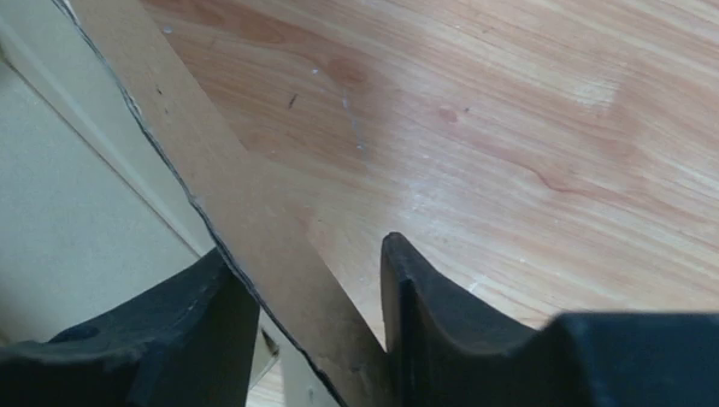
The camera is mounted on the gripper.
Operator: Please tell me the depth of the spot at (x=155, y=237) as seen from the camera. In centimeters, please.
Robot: about 24.2 centimeters
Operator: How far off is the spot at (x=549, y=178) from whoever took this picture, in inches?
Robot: about 9.6 inches
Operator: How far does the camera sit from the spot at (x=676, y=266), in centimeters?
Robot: about 25.4 centimeters
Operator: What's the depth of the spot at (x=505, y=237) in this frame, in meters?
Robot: about 0.250 meters
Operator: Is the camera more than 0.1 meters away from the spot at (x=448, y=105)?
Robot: yep
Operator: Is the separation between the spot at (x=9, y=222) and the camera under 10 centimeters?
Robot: nope
